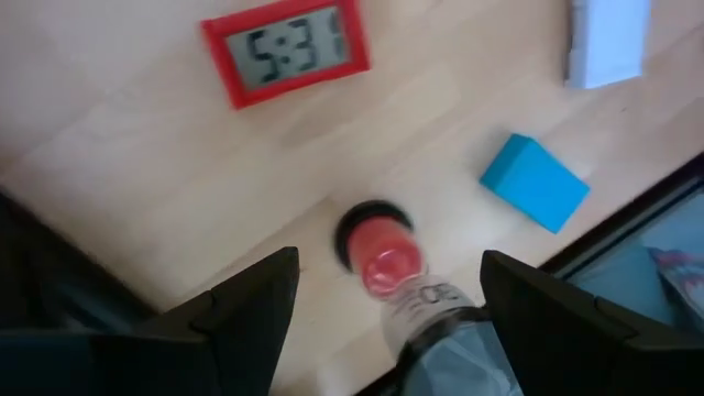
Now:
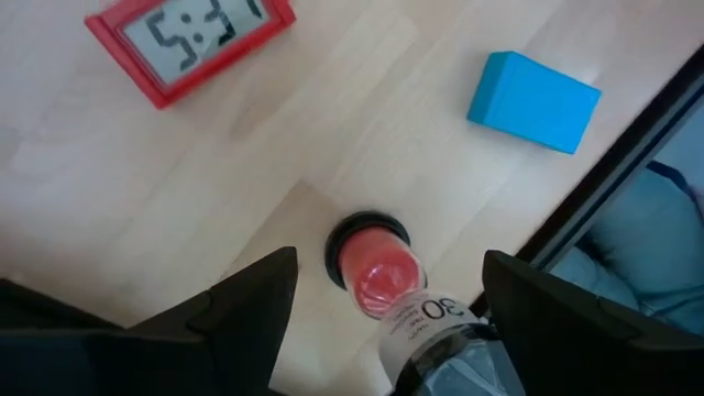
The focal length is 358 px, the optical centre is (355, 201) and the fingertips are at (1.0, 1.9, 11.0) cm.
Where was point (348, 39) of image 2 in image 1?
[403, 92]
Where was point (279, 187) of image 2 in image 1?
[308, 197]
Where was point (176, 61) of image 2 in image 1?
[260, 73]
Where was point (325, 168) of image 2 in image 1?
[351, 191]
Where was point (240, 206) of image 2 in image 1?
[270, 205]
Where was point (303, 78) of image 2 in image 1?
[356, 113]
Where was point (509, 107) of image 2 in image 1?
[517, 183]
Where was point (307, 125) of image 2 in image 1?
[347, 152]
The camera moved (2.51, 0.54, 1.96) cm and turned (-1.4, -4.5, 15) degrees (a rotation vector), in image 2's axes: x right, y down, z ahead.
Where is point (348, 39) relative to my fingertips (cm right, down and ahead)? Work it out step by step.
Match in image 1: (403, 92)
Lens distortion: small
Corrected for the turn = (403, 92) rotated by (1.4, 4.5, -15) degrees = (400, 69)
Shift in x = 400 - 348 = 52 px
Pixels from centre = 400 - 355 = 45 px
Depth = (focal length · move right - pixels from centre · move ahead) / shift = (358 · 2.51 - 45 · 1.96) / 52 = (898.58 - 88.2) / 52 = 810.38 / 52 = 15.6 cm
Right of the camera = (x - centre x) · depth / focal length = (348 - 355) · 15.6 / 358 = -0.3 cm
Down from the camera = (y - centre y) · depth / focal length = (39 - 201) · 15.6 / 358 = -7.1 cm
Offset = (right, down, depth) - fingertips = (-0.3, -7.1, 15.6) - (1.0, 1.9, 11.0) = (-1.3, -9.0, 4.6) cm
If I closed now, would that point be between the fingertips? no
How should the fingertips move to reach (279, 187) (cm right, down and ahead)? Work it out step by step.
Match in image 1: (308, 197)
Lens distortion: small
Corrected for the turn = (308, 197) rotated by (1.4, 4.5, -15) degrees = (335, 197)
Shift in x = 335 - 279 = 56 px
Pixels from centre = 335 - 355 = -20 px
Depth = (focal length · move right - pixels from centre · move ahead) / shift = (358 · 2.51 - (-20) · 1.96) / 56 = (898.58 - (-39.2)) / 56 = 937.78 / 56 = 16.7 cm
Right of the camera = (x - centre x) · depth / focal length = (279 - 355) · 16.7 / 358 = -3.5 cm
Down from the camera = (y - centre y) · depth / focal length = (187 - 201) · 16.7 / 358 = -0.7 cm
Offset = (right, down, depth) - fingertips = (-3.5, -0.7, 16.7) - (1.0, 1.9, 11.0) = (-4.5, -2.6, 5.7) cm
If I closed now, would that point be between the fingertips? no
